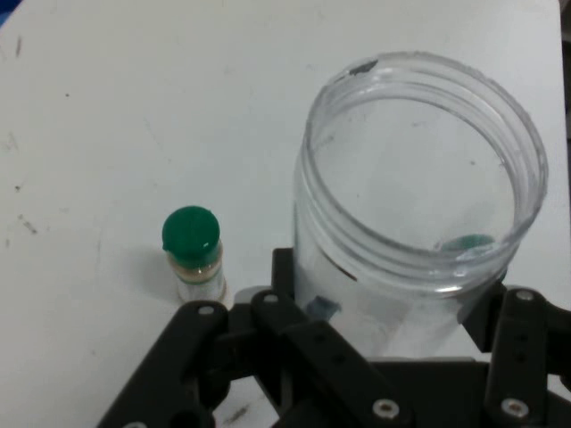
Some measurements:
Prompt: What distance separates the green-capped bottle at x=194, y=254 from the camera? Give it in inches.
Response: 13.4 inches

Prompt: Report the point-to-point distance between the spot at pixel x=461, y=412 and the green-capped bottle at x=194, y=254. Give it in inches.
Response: 10.0 inches

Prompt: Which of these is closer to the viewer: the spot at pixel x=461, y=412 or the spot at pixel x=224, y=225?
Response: the spot at pixel x=461, y=412

